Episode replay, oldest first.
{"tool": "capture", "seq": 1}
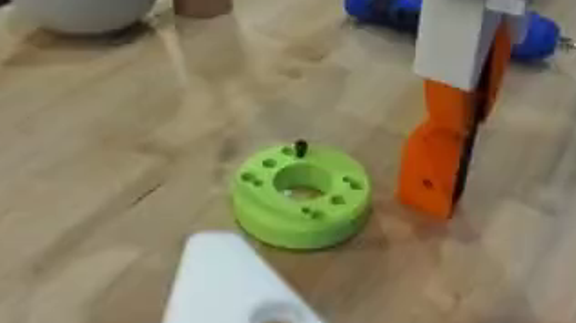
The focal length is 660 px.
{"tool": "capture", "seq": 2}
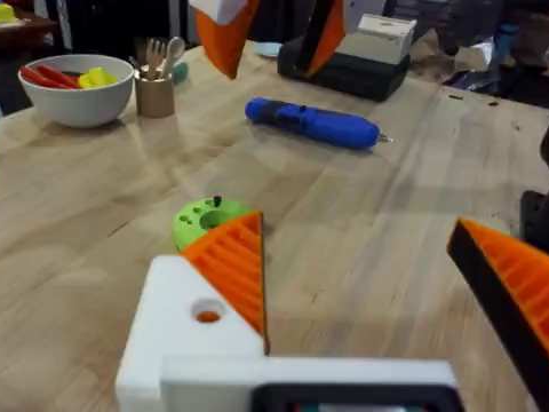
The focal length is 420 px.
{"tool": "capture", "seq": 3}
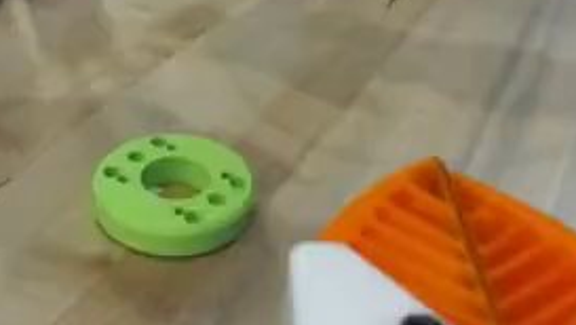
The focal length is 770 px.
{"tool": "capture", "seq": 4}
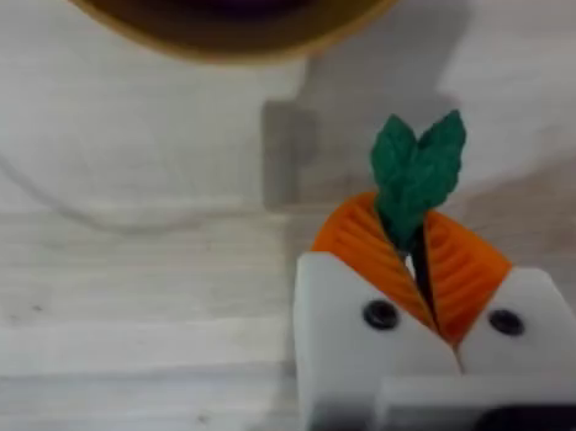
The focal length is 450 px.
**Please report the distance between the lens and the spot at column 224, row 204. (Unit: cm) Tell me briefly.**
Roughly 27.6 cm from the viewpoint.

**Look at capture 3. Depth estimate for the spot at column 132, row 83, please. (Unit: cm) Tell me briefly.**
I'd estimate 53.0 cm.

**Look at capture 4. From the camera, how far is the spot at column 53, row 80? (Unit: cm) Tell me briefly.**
Somewhere near 24.0 cm.

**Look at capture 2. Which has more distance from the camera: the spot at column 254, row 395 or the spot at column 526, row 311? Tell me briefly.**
My answer is the spot at column 526, row 311.

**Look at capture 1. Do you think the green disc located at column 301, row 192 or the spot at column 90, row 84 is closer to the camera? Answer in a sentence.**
It looks like the green disc located at column 301, row 192 is nearer.

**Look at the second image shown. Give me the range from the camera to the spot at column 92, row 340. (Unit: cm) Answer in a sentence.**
The camera is 31.8 cm from the spot at column 92, row 340.

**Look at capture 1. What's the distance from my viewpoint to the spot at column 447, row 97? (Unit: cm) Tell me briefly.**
I'd estimate 37.4 cm.

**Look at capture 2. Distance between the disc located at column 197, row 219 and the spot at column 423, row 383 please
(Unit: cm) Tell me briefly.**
They're about 33.8 cm apart.

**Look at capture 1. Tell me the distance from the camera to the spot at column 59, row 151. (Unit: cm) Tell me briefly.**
Approximately 48.8 cm.

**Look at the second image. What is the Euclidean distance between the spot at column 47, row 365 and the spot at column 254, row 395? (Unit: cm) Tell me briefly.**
26.0 cm or so.

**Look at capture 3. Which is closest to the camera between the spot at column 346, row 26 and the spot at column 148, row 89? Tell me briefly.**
Pretty sure it's the spot at column 148, row 89.

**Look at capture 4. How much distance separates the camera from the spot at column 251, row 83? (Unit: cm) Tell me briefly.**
Close to 24.5 cm.

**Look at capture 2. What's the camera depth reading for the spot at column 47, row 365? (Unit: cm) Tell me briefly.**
Approximately 29.7 cm.

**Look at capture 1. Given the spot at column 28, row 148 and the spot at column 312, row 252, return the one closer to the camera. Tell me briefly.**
That's the spot at column 312, row 252.

